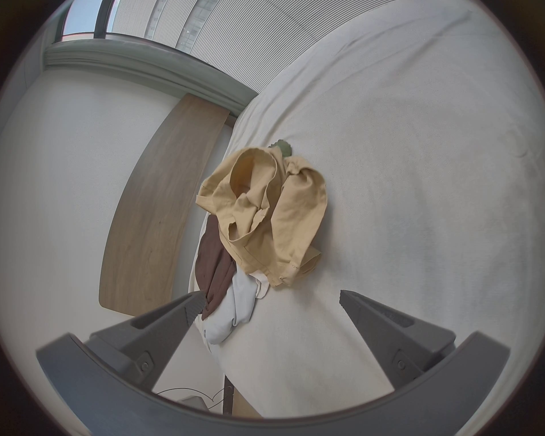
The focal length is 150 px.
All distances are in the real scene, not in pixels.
> how far is it the spot at 352,91 to the spot at 152,200
roughly 92.3 cm
> Now find how far the spot at 277,114 is from the spot at 310,298.
roughly 55.1 cm
> Does the gap between the lens and the spot at 299,145 exceed 23 cm? True or false?
true
> please estimate depth for the spot at 277,114
roughly 45.8 cm
> Work out how far the spot at 152,200 is from the camera's viewpoint.
roughly 65.3 cm
> how much farther is the spot at 352,91 compared to the spot at 310,298
roughly 3.0 cm
